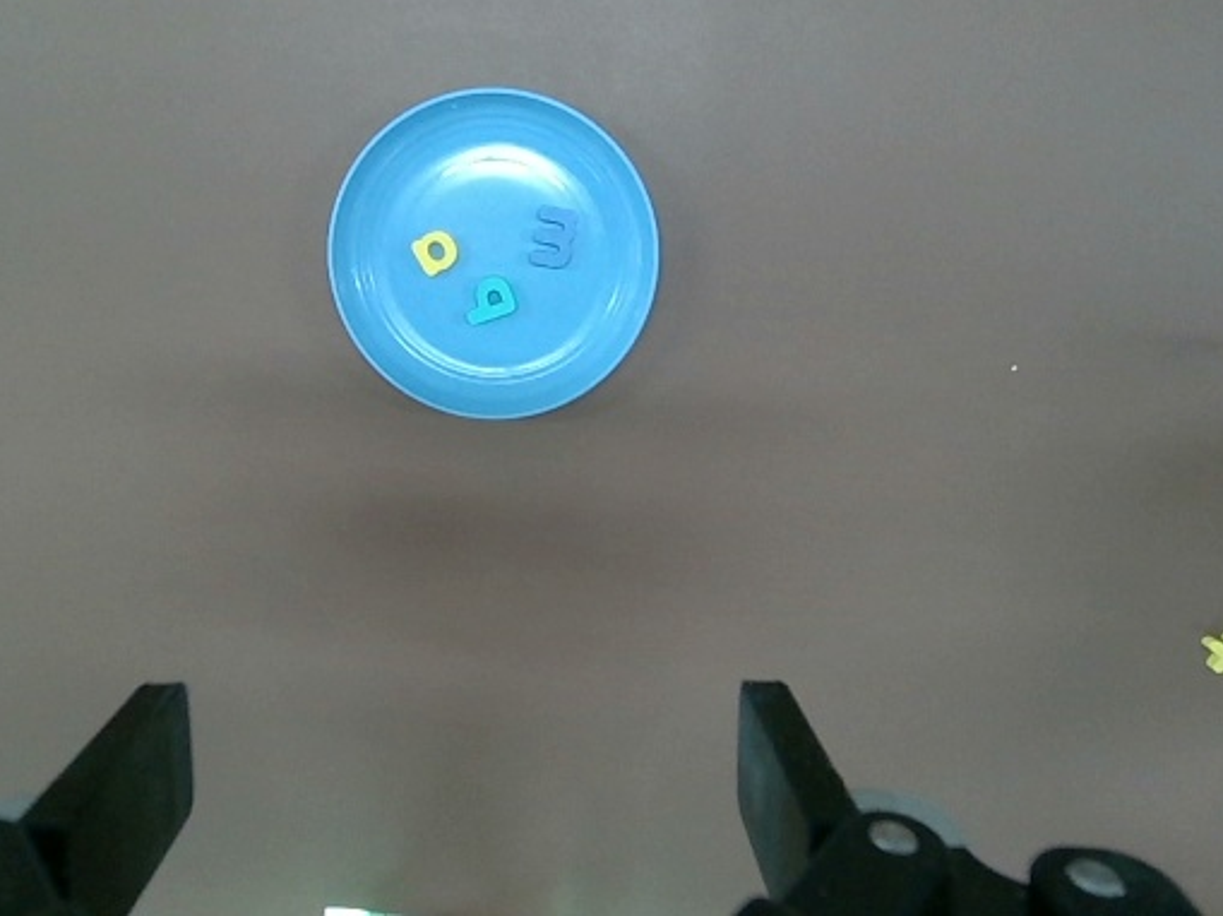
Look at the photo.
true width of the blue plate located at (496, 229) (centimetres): 19.6
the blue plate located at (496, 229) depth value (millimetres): 572
